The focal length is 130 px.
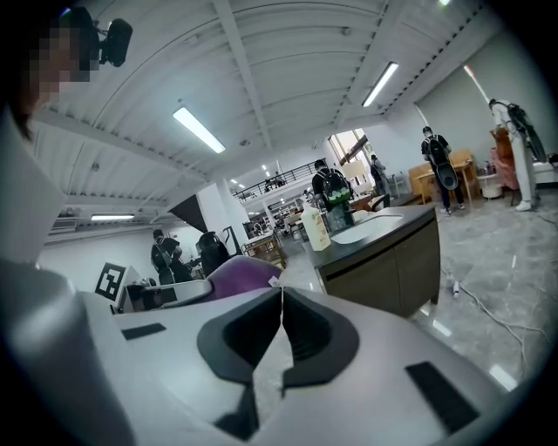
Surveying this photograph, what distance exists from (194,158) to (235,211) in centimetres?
165.9

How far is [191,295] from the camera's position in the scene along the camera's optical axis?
0.519ft

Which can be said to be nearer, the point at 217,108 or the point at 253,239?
the point at 217,108

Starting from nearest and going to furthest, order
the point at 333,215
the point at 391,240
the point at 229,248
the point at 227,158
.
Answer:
the point at 391,240, the point at 333,215, the point at 227,158, the point at 229,248

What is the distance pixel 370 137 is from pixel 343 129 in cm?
150.8

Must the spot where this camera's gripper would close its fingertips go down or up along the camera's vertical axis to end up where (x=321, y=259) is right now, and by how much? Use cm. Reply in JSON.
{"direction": "down", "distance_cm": 11.2}

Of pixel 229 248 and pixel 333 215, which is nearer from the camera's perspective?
pixel 333 215

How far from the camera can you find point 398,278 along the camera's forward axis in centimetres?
54.9

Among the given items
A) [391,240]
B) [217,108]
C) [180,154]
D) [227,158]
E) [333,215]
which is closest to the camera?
[391,240]

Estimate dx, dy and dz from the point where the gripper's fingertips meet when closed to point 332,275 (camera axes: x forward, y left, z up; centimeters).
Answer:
(44.2, -23.6, -17.8)

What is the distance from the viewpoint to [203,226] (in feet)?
15.816

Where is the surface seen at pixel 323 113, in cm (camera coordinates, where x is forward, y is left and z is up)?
(254.7, -99.8, 268.5)

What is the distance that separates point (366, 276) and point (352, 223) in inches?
18.96

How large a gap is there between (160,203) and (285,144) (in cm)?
426.0

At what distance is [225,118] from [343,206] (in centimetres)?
240.1

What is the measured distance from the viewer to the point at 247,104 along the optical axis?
1.690m

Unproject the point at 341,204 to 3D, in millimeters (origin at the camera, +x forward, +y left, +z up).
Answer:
(926, -445, 151)

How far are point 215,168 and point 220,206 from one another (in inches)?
48.09

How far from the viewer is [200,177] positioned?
3048mm

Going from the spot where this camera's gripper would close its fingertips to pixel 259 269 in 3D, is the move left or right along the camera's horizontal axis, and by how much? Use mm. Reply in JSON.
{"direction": "left", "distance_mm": 32}

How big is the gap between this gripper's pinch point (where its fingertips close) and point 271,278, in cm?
12.4

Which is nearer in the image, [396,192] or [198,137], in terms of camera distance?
[198,137]

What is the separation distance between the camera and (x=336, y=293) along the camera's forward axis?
54.7 centimetres

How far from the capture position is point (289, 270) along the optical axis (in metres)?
2.586

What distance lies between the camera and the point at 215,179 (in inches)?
130.31

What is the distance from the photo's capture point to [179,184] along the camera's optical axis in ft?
10.099

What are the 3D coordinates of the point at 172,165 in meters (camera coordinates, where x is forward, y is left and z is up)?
(2.092, 2.238, 1.216)
